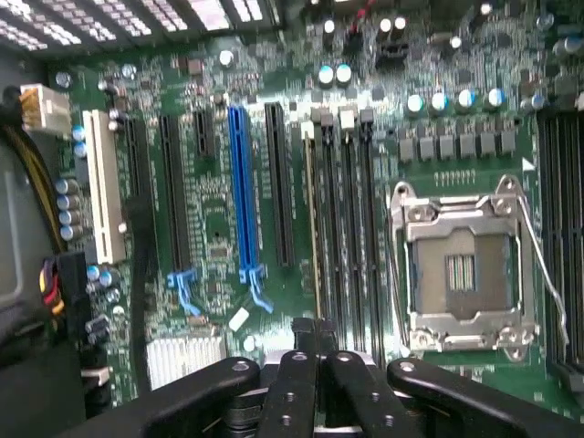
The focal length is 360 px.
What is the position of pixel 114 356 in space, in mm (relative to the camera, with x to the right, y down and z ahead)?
(-110, 83, 222)

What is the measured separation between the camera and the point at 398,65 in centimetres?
19.5

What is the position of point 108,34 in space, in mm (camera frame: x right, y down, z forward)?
(-99, -102, 191)

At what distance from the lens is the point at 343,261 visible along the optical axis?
0.20 m

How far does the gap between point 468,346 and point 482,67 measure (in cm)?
15.1

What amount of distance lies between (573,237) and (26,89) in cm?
30.4

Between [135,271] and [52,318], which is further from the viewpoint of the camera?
[135,271]

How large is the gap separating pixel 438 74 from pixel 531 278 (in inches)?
4.79

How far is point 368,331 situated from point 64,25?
0.23 metres

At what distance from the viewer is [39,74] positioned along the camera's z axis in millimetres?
215

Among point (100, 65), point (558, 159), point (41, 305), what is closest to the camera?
point (41, 305)

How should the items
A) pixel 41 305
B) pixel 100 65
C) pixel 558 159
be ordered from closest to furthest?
pixel 41 305
pixel 558 159
pixel 100 65

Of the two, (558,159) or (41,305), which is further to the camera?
(558,159)

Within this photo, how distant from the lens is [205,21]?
0.619 feet

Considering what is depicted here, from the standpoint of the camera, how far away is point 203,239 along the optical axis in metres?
0.21

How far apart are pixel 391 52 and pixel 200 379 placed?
0.18 m

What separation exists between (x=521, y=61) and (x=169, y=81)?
0.20 m

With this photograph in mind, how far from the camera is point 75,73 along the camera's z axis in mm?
214

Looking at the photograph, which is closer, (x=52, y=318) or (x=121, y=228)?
(x=52, y=318)

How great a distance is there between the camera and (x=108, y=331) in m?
0.22

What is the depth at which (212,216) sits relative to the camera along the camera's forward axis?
0.21 m

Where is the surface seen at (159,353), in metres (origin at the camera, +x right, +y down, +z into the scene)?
(-0.077, 0.076, 0.209)

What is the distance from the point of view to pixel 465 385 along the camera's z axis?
9.1 cm
